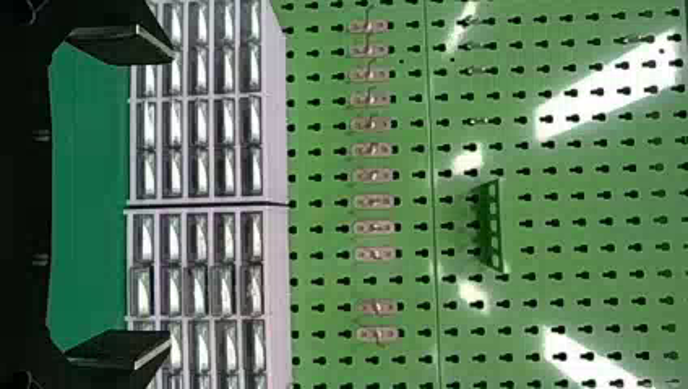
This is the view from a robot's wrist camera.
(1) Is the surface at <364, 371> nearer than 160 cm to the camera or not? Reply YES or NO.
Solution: YES
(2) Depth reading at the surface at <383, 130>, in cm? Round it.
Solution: 68
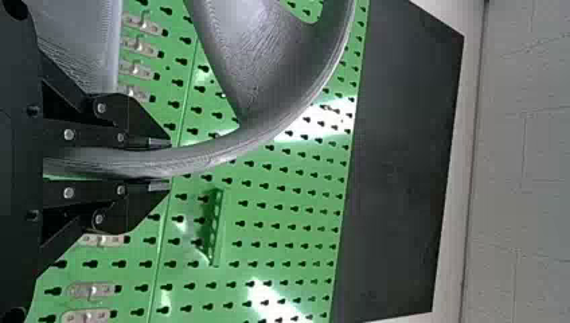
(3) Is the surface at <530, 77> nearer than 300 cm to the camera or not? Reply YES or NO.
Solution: YES
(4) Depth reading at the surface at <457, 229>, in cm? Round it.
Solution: 133
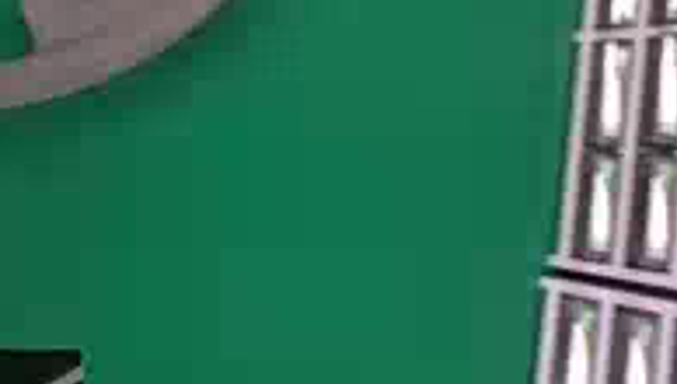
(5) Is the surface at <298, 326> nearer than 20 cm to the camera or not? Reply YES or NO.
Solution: NO
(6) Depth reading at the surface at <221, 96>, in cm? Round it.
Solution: 37
